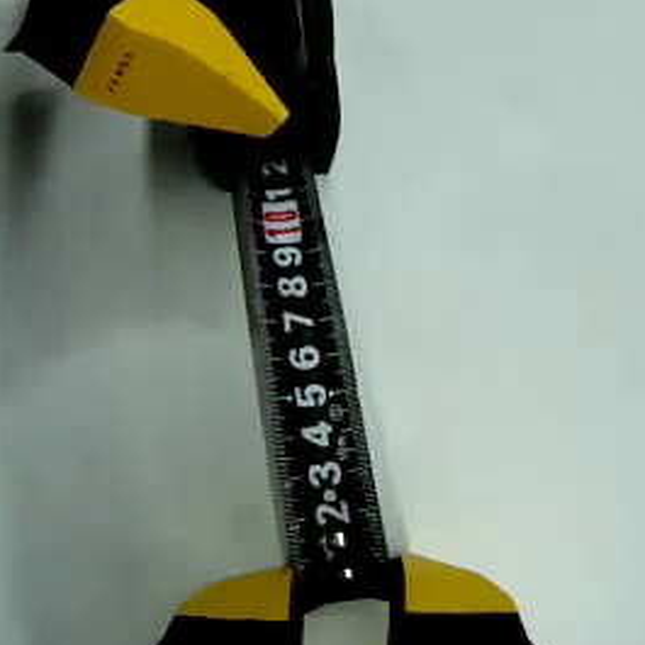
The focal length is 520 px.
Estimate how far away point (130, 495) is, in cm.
12.8
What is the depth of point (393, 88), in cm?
17.1
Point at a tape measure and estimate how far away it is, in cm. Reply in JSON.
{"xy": [324, 483], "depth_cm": 11.3}
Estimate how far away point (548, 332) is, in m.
0.143
